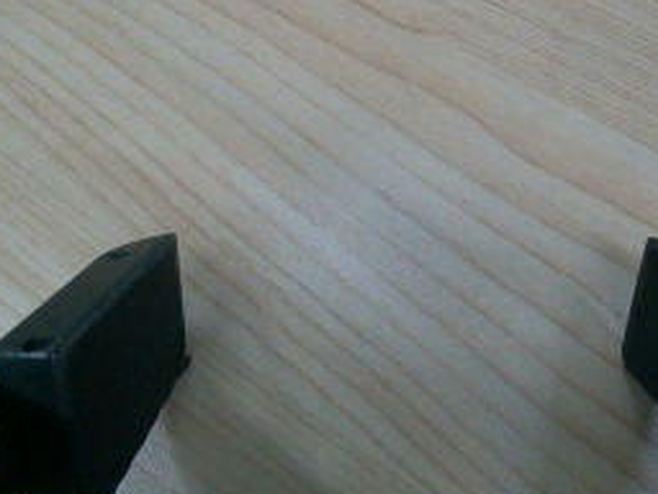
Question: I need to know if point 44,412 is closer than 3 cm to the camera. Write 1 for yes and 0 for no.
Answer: 0

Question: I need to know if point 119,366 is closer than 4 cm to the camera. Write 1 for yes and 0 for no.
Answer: 0

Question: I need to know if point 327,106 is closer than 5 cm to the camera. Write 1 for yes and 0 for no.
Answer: 0

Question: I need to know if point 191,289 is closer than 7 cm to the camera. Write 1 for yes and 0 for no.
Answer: 0

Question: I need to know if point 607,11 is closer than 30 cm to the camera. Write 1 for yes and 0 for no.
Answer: 1

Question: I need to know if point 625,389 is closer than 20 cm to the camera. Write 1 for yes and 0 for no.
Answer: 1

